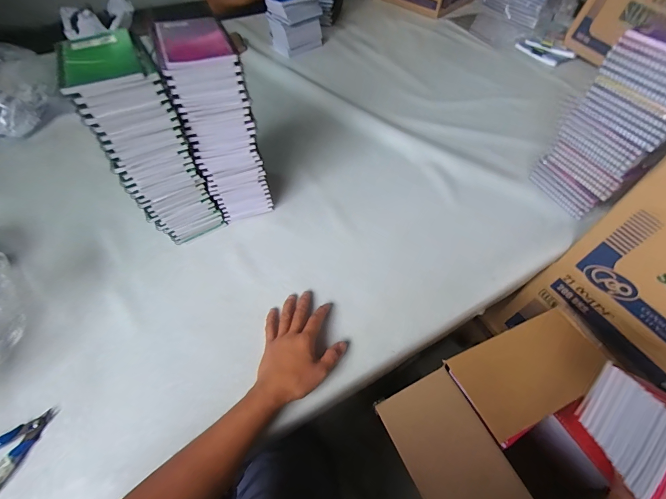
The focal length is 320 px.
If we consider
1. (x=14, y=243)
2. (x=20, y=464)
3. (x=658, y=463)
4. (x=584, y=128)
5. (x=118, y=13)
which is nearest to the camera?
(x=658, y=463)

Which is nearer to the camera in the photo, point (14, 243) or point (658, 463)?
point (658, 463)

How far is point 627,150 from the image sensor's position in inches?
19.60

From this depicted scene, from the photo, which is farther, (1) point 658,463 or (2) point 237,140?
(2) point 237,140

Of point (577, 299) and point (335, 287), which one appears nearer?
point (335, 287)

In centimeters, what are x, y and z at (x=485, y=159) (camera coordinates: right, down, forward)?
(34.8, -20.6, 73.1)

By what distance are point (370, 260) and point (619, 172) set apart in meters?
0.43

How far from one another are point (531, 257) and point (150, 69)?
0.62 metres

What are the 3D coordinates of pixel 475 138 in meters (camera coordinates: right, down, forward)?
(0.354, -0.276, 0.793)

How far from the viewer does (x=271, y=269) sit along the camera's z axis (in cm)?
53.8

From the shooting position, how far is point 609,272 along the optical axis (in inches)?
20.67

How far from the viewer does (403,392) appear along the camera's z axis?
541 millimetres

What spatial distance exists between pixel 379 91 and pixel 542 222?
0.62 m

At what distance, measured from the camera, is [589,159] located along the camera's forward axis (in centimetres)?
55.6

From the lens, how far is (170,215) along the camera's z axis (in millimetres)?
513

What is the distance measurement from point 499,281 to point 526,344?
14.3 cm

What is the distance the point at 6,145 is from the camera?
2.323ft

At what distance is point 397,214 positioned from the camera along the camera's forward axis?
615 millimetres

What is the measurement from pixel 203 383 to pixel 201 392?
0.45 inches

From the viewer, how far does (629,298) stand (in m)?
0.51

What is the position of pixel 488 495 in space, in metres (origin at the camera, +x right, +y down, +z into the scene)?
(0.223, 0.355, 0.460)

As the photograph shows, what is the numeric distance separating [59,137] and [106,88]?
56.3 centimetres

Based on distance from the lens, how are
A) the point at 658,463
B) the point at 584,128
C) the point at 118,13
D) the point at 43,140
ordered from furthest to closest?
the point at 118,13 → the point at 43,140 → the point at 584,128 → the point at 658,463
